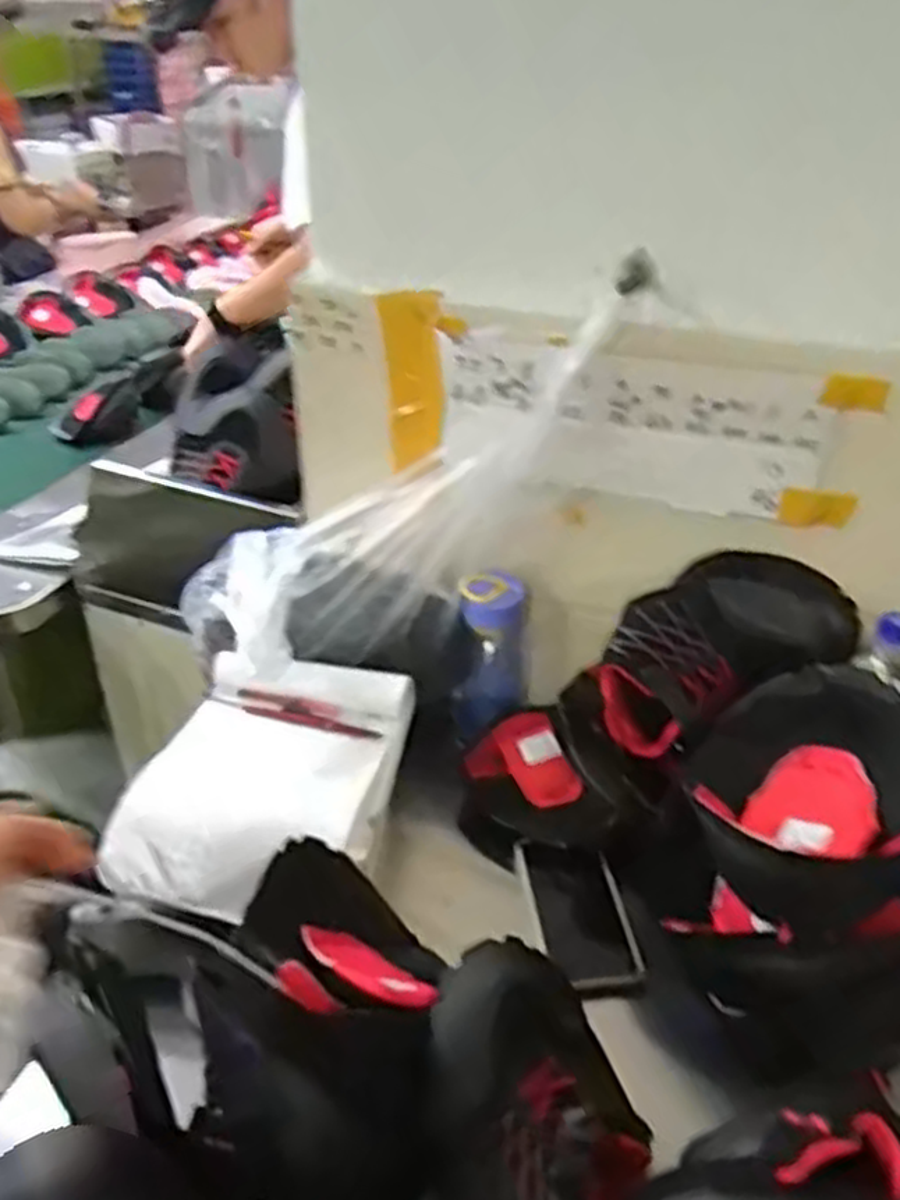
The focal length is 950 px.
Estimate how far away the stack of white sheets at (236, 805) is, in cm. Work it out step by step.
Edge pixels: (121, 795), (392, 793)
True span ≈ 23.6 cm
Span in pixels = √((392 - 121)² + (795 - 793)²) = 271 px
Depth = focal length · true span / span in pixels = 950 · 23.6 / 271 = 82.7 cm
